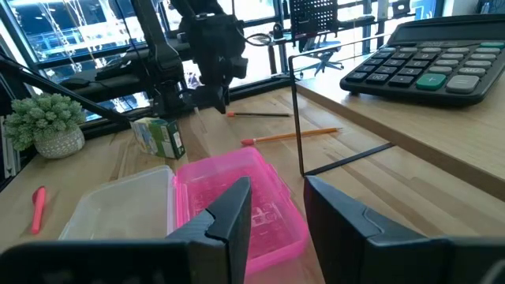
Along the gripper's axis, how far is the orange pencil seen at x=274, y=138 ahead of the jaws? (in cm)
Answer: ~38.2 cm
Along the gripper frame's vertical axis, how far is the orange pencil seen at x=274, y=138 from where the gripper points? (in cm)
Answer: 11.3 cm down
